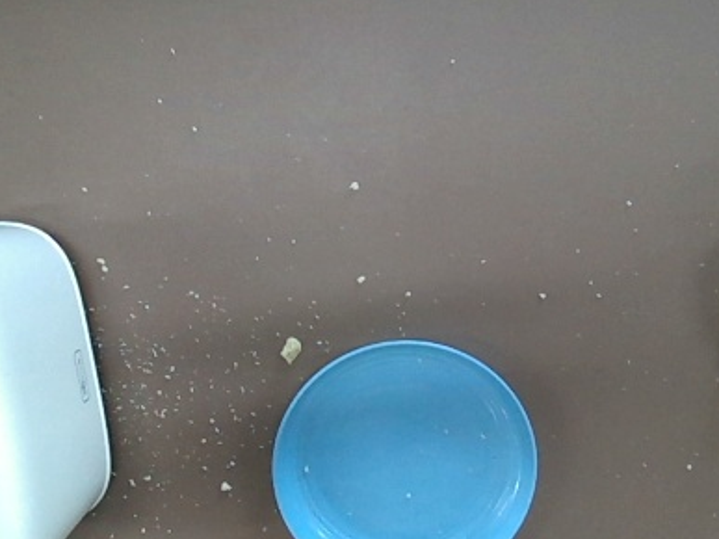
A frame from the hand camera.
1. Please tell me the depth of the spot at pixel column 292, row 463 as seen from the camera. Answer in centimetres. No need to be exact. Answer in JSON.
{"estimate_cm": 54}
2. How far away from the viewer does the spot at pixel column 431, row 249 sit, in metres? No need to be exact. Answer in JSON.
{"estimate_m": 0.54}
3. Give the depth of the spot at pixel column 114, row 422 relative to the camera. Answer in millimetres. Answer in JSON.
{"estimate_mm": 547}
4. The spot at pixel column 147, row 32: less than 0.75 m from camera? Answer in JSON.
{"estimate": true}
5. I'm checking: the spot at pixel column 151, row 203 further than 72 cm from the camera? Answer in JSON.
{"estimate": false}
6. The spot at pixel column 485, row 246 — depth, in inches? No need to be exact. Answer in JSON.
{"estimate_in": 21}
